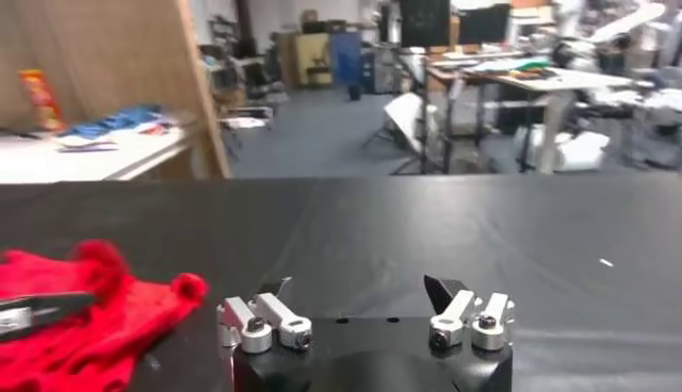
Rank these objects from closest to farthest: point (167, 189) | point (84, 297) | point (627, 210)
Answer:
1. point (84, 297)
2. point (627, 210)
3. point (167, 189)

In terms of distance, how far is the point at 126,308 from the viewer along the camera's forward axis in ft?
0.994

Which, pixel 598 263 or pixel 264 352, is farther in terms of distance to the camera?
pixel 598 263

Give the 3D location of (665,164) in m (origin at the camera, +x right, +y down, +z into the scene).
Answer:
(2.268, -0.262, 2.441)

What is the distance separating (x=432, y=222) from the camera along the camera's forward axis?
461mm

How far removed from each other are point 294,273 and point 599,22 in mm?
2822

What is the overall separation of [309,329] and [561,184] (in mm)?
514

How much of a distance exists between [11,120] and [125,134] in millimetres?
905

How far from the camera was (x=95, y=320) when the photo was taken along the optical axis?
0.299m

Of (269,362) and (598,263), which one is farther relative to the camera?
(598,263)

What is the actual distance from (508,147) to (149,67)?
111.15 inches

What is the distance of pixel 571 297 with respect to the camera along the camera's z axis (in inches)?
12.61

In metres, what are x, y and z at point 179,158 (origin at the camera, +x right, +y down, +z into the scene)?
(-0.570, -0.152, 1.216)

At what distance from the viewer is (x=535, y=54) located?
258.7 cm

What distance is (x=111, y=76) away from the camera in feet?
4.472

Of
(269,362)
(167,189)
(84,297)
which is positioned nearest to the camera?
(269,362)

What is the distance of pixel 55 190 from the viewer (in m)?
0.680

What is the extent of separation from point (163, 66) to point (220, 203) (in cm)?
110.3

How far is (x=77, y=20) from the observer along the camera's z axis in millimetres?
1268

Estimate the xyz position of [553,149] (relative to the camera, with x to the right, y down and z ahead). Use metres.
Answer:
(0.910, -0.226, 1.504)

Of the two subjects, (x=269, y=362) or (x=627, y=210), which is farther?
(x=627, y=210)

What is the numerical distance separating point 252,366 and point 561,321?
0.908 feet

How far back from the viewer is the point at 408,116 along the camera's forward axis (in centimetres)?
317.2
